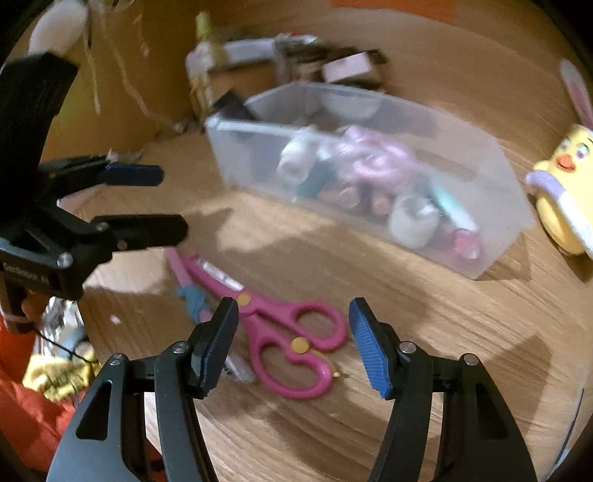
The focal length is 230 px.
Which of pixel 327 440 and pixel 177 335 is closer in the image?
pixel 327 440

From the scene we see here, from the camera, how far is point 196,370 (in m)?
0.063

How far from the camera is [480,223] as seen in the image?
4.26 inches

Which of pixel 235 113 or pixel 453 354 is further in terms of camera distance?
pixel 235 113

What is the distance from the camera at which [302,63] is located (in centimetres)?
25.4

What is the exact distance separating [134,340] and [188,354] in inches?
4.02

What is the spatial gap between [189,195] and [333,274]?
0.174 m

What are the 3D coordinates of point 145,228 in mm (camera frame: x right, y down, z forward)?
(-72, -9, 96)

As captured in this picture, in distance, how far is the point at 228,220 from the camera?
19.7 centimetres

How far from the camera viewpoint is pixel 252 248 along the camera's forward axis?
0.175 metres

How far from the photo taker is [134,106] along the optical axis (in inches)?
11.47

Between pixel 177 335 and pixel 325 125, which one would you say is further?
pixel 325 125

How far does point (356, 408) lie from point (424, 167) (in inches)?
5.53

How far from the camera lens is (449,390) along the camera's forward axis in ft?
0.182

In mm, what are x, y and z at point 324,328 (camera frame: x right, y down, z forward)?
(20, 50, 132)

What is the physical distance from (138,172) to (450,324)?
0.861 ft

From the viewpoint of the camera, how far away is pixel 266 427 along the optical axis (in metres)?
0.095
